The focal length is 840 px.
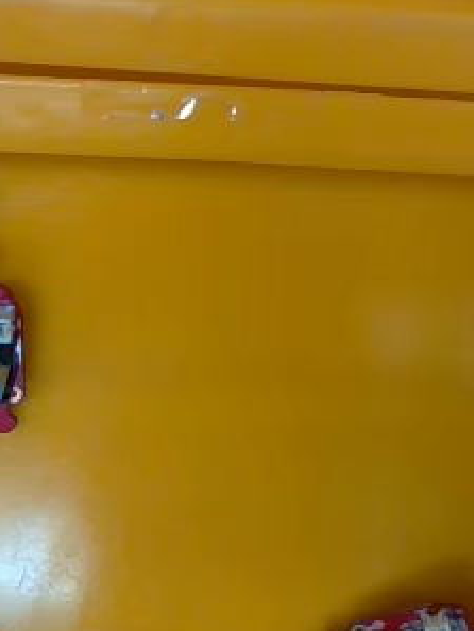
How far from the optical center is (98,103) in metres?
0.164

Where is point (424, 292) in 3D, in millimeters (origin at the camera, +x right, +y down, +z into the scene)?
(55, -7, 254)

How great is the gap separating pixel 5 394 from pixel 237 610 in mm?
116

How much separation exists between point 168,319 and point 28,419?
55 millimetres

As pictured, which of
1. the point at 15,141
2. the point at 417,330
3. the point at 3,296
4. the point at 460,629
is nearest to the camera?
the point at 15,141

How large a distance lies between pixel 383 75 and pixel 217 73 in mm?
33

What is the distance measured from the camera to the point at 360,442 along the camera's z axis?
27.1 cm

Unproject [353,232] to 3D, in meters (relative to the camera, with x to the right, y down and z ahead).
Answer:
(0.033, -0.024, 0.245)

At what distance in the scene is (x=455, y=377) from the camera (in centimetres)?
26.5

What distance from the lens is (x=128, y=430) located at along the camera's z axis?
10.27 inches

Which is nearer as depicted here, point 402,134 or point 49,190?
point 402,134

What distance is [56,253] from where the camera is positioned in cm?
23.8

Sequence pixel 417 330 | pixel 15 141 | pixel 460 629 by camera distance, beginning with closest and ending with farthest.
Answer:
pixel 15 141 < pixel 417 330 < pixel 460 629

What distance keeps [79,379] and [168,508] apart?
0.055 metres

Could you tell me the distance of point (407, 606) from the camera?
29.7 centimetres

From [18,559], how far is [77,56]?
18.0 centimetres

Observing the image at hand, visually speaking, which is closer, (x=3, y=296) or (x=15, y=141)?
(x=15, y=141)

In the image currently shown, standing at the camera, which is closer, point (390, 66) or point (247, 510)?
point (390, 66)

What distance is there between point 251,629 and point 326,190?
0.518 ft

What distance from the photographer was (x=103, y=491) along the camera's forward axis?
26.8cm

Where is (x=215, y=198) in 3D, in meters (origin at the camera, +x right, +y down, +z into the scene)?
(-0.006, -0.033, 0.237)

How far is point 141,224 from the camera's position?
23.7 cm

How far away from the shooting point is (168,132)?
0.550ft
